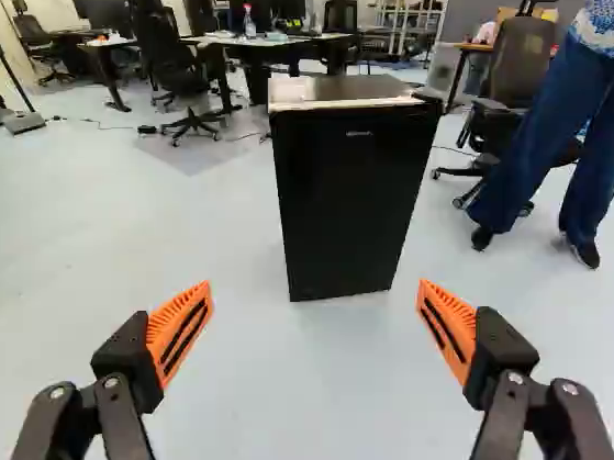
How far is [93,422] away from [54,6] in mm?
7202

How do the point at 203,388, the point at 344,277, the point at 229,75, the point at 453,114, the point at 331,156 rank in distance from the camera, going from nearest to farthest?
the point at 331,156 < the point at 203,388 < the point at 344,277 < the point at 453,114 < the point at 229,75

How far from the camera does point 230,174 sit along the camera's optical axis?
204.6cm

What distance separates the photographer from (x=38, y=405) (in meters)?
0.095

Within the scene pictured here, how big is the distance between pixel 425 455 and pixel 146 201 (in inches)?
77.32

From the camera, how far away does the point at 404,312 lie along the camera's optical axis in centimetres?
107.2

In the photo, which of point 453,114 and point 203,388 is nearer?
point 203,388

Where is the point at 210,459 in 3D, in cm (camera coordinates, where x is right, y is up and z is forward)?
(-27.4, -65.2, 73.9)

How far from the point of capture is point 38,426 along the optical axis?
88mm

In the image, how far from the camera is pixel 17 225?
1651mm

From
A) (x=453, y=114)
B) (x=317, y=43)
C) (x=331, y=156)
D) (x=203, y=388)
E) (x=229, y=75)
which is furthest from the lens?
(x=229, y=75)

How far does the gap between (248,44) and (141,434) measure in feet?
7.304

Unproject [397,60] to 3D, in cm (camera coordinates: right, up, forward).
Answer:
(182.7, 343.1, 521.6)

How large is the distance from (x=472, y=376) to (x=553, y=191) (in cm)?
237.6

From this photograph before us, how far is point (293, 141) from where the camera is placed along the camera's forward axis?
0.689 metres

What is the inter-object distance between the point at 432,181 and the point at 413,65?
181.30 inches

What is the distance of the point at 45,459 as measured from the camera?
7.9 cm

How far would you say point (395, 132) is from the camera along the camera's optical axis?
70.5 centimetres

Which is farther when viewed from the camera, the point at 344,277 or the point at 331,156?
the point at 344,277

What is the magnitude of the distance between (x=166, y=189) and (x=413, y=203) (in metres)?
1.724

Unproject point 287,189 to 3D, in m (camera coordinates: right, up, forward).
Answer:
(-0.058, 0.120, 0.775)

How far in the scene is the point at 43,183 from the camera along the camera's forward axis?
2056 millimetres

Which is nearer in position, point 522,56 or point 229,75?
point 522,56
